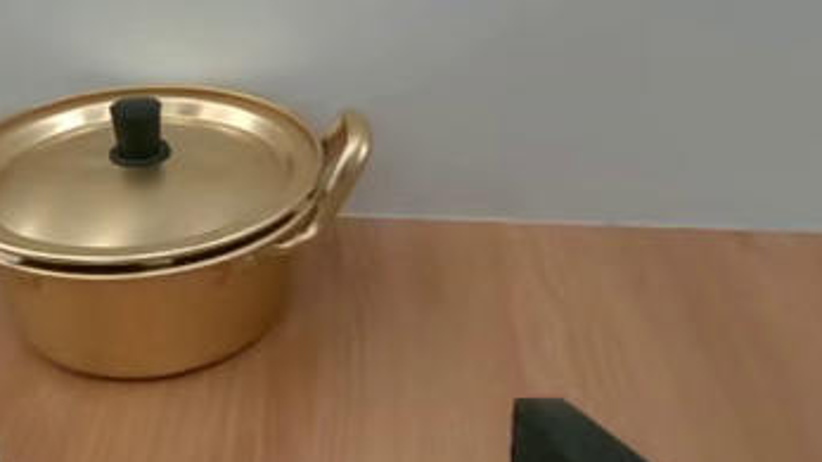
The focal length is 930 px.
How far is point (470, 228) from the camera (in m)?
0.520
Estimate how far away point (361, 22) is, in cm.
47.4
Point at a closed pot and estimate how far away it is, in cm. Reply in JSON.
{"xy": [143, 235], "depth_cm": 36.7}
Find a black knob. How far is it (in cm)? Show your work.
Pixel: (140, 131)
Edge pixels: (139, 95), (139, 167)
Size in pixels = 167 − 95 = 72 px
True size ≈ 3.1 cm
Distance from the camera = focal length × true size ÷ size in pixels = 930 × 3.1 ÷ 72 = 40.0 cm
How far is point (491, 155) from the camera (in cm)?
50.6
